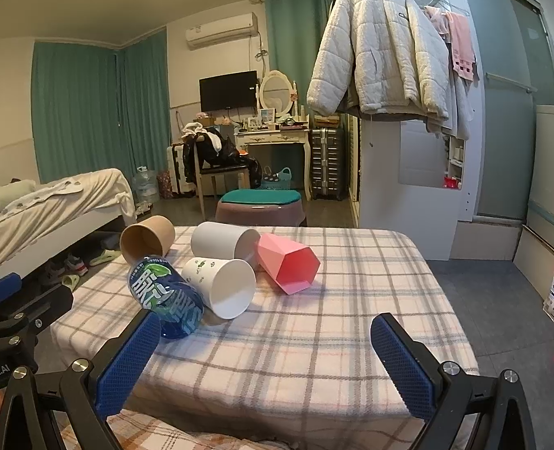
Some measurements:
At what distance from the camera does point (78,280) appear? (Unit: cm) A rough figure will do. About 124 centimeters
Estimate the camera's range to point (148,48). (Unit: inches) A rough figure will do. About 106 inches
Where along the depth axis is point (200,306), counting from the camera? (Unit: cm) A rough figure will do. About 27 centimeters
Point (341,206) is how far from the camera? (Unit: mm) About 2373 millimeters
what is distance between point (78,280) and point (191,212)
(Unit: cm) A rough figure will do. About 134 centimeters
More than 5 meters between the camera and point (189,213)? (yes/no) No
